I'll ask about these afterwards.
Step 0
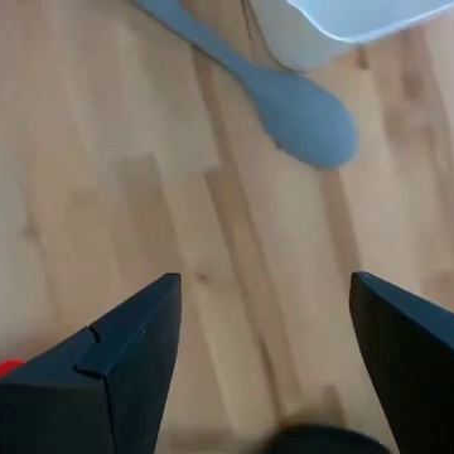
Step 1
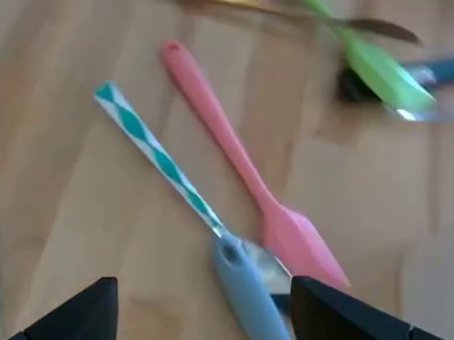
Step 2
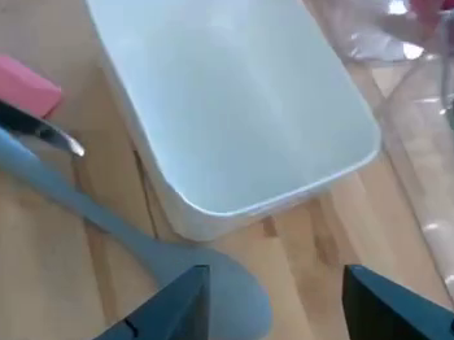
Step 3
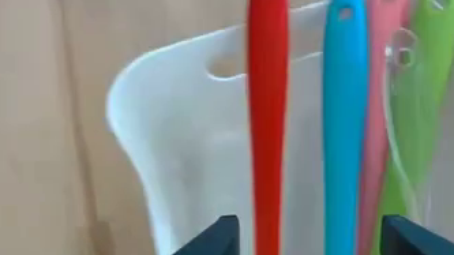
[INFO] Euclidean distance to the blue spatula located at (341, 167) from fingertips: 0.065 meters
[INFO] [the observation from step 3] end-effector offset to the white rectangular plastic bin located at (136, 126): 0.069 meters left, 0.005 meters up, 0.082 meters forward
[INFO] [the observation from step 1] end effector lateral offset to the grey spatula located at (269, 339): 0.042 meters right
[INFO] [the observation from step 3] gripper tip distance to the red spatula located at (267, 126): 0.072 meters
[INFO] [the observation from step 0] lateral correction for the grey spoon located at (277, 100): 0.019 meters right
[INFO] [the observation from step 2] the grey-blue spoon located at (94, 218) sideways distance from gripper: 0.113 meters left
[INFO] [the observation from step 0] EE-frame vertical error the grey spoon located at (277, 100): 0.035 meters up
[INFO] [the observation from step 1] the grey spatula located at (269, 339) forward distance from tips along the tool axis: 0.102 meters
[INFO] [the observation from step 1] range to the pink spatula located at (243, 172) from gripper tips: 0.172 meters
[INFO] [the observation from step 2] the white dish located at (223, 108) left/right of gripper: Left
